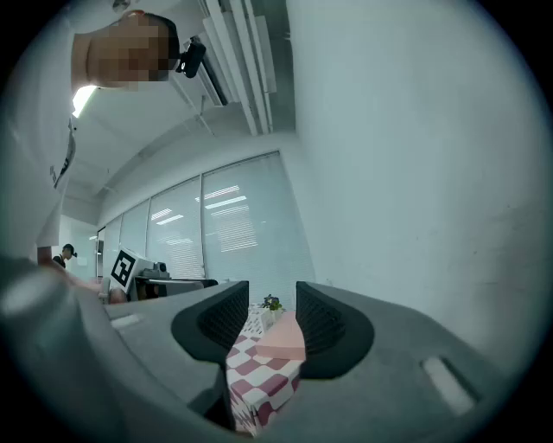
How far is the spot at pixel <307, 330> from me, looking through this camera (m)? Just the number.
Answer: 0.08
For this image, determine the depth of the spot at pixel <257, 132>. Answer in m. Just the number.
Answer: 1.69
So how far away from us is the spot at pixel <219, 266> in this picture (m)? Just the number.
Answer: 1.29
